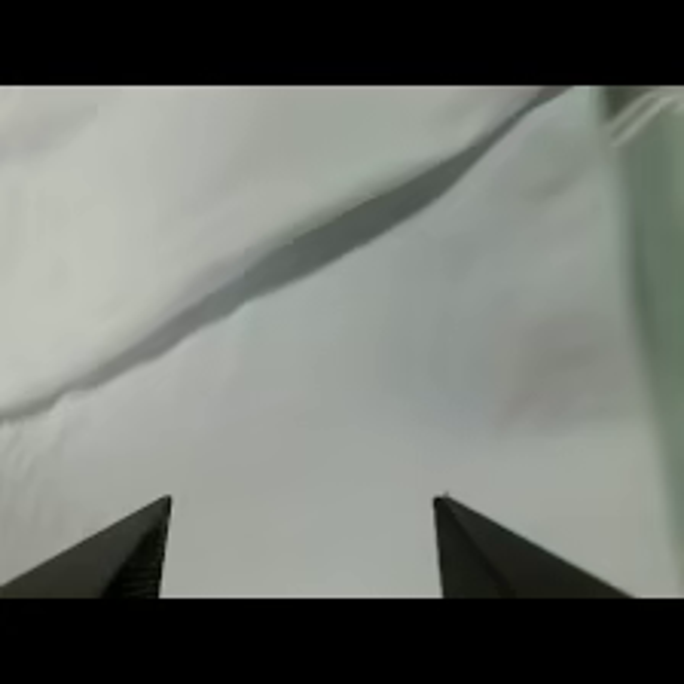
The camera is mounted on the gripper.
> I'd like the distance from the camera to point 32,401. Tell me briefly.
That's 0.471 meters.
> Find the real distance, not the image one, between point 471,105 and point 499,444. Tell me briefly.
Somewhere around 0.109 meters.
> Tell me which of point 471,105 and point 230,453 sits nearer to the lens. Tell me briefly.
Looks like point 471,105.
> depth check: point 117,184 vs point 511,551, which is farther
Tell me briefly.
That would be point 117,184.
